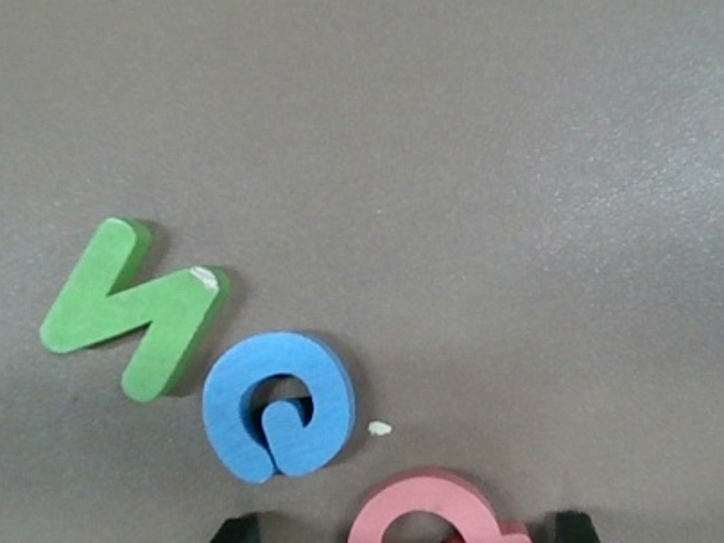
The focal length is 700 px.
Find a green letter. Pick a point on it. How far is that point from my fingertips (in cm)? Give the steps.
Where the fingertips would meet: pixel (406, 540), depth ~ 16.4 cm
Green letter: pixel (95, 310), depth ~ 14.6 cm
Forward = object depth - fingertip depth = 14.6 - 16.4 = -1.8 cm
Right of the fingertips ~ -6.4 cm
Down from the fingertips ~ -5.5 cm
Total distance = sqrt(forward**2 + right**2 + down**2) = sqrt((-1.8)**2 + (-6.4)**2 + (-5.5)**2) = 8.6 cm
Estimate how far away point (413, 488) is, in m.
0.145
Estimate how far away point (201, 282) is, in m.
0.146
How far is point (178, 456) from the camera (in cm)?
15.3
